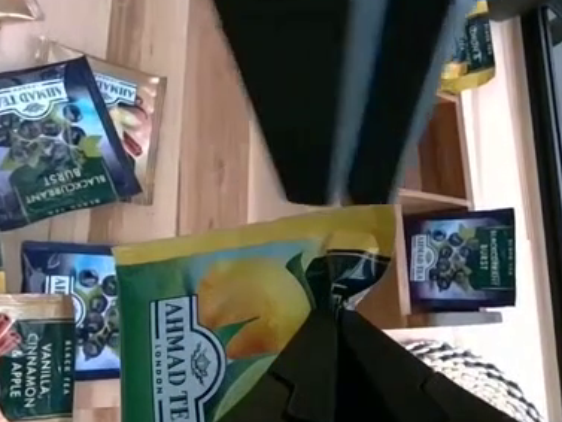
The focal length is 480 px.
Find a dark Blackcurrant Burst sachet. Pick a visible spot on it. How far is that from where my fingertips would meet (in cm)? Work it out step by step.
Where the fingertips would meet: at (342, 328), depth ≈ 10.9 cm
Dark Blackcurrant Burst sachet: at (52, 161), depth ≈ 22.7 cm
Forward = object depth - fingertip depth = 22.7 - 10.9 = 11.8 cm
Right of the fingertips ≈ -12.5 cm
Down from the fingertips ≈ -5.8 cm
Straight-line distance = √(forward² + right² + down²) = √(11.8² + (-12.5)² + (-5.8)²) = 18.1 cm
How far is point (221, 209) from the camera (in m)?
0.280
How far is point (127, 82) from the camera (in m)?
0.257
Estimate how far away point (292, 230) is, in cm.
11.3
